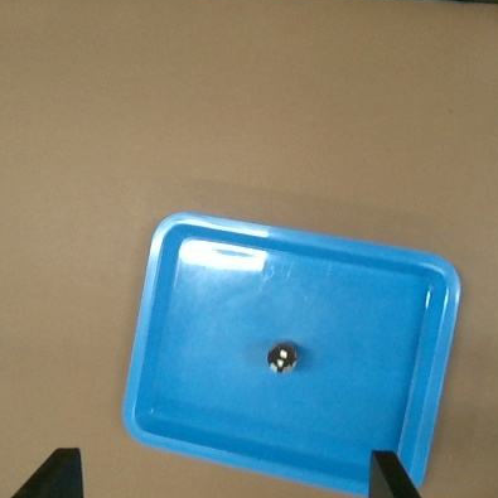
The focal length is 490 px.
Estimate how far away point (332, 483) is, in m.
0.515
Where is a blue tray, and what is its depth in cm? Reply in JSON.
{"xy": [366, 312], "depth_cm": 53.7}
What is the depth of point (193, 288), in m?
0.560
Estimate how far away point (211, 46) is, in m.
0.558
